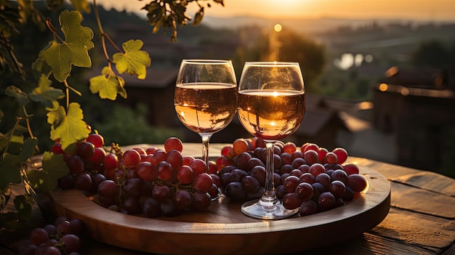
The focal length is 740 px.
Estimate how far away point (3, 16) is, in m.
0.988
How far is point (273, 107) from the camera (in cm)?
92.2
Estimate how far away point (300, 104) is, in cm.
93.4
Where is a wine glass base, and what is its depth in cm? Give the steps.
Pixel: (267, 211)
Edge pixels: (241, 208), (296, 213)
Apparent span = sqrt((296 - 241)^2 + (213 - 208)^2) = 55 px
True span: about 7.1 cm
Depth = focal length * true span / apparent span = 740 * 7.1 / 55 = 95.5 cm
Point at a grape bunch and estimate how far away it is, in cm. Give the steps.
Pixel: (142, 179)
Edge pixels: (68, 167), (218, 189)
Apparent span = sqrt((218 - 68)^2 + (189 - 167)^2) = 152 px
True span: about 19.6 cm
Depth = focal length * true span / apparent span = 740 * 19.6 / 152 = 95.4 cm
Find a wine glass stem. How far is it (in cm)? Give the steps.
Pixel: (270, 176)
Edge pixels: (269, 205), (270, 142)
Apparent span = sqrt((270 - 269)^2 + (205 - 142)^2) = 63 px
True span: about 8.2 cm
Depth = focal length * true span / apparent span = 740 * 8.2 / 63 = 96.3 cm
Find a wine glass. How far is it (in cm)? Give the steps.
Pixel: (270, 120)
Edge pixels: (267, 219), (272, 62)
Apparent span = sqrt((272 - 267)^2 + (219 - 62)^2) = 157 px
True span: about 19.9 cm
Depth = focal length * true span / apparent span = 740 * 19.9 / 157 = 93.8 cm
